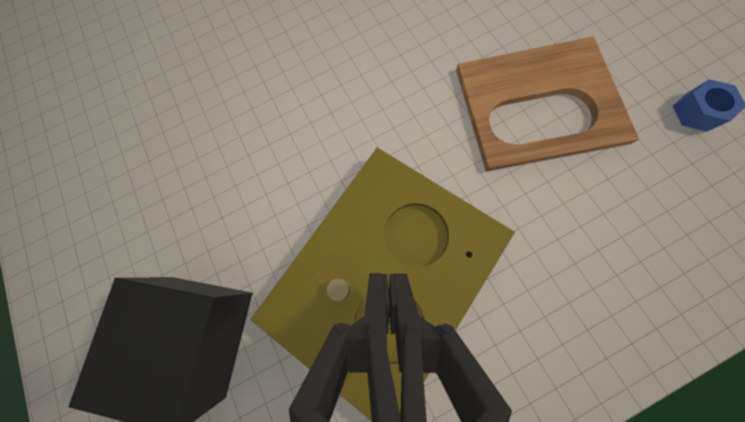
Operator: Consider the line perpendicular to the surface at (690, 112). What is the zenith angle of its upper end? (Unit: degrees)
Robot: ~90°
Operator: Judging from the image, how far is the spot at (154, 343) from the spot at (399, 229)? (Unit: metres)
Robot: ~0.171 metres
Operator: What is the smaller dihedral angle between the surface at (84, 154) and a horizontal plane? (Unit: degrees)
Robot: ~0°
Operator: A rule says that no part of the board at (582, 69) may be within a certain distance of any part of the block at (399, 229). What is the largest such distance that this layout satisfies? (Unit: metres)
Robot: ~0.039 metres
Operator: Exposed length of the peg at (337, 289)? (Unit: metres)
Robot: ~0.010 metres
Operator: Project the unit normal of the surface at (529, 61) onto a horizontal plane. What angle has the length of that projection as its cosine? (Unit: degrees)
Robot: ~90°
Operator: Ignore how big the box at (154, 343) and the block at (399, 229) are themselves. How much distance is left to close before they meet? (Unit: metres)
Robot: ~0.012 metres
